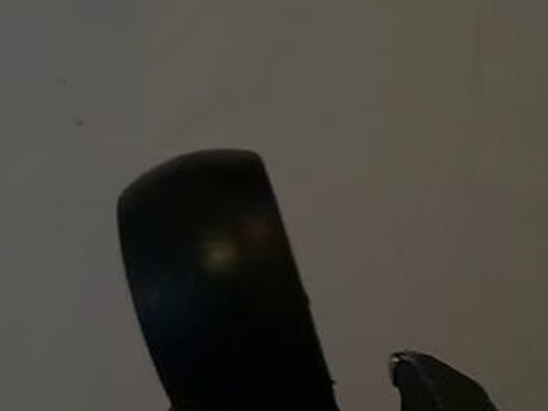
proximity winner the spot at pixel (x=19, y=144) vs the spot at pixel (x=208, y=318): The spot at pixel (x=208, y=318).
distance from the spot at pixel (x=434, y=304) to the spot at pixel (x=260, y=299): 47.5 cm.
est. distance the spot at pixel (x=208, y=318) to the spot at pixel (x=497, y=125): 46.6 cm.
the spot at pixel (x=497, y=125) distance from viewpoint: 51.1 cm.
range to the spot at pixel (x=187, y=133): 43.7 cm.
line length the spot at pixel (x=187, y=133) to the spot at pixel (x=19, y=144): 8.5 cm.
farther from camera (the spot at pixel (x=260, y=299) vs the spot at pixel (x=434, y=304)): The spot at pixel (x=434, y=304).
